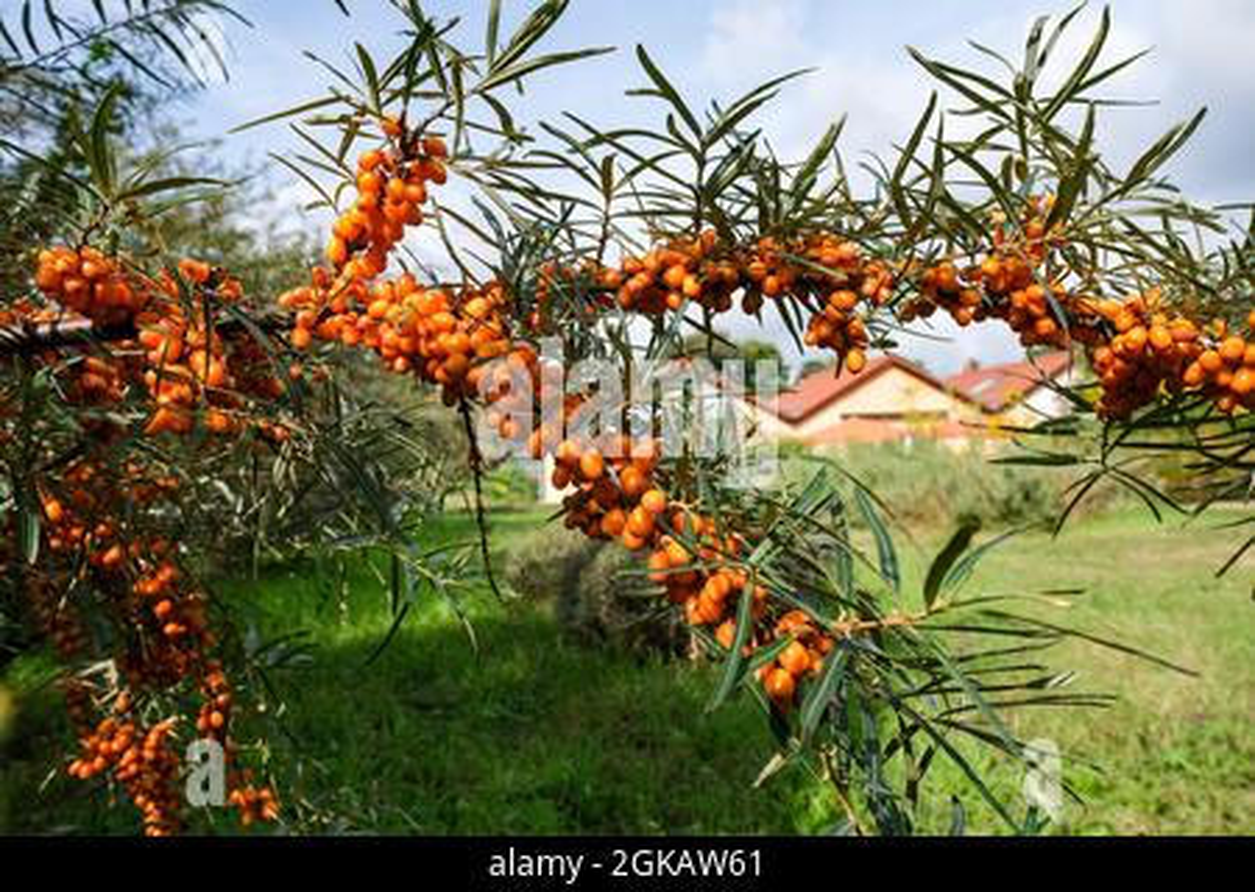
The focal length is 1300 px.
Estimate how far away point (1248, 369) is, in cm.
83.5
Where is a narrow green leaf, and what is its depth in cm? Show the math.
Pixel: (946, 561)
Opposite edges: (924, 606), (971, 522)
Size in the image = sqrt((971 - 924)**2 + (606 - 522)**2) = 96 px
Physical size ~ 5.7 cm
Distance from the camera = focal length * physical size / size in the image = 1300 * 5.7 / 96 = 77.2 cm
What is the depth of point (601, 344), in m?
0.863
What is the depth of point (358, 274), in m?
0.906
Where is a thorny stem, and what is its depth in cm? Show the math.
Pixel: (478, 491)
Opposite edges: (464, 397), (497, 597)
Size in the image = sqrt((497 - 464)**2 + (597 - 397)**2) = 203 px
Physical size ~ 13.2 cm
Distance from the camera = focal length * physical size / size in the image = 1300 * 13.2 / 203 = 84.5 cm
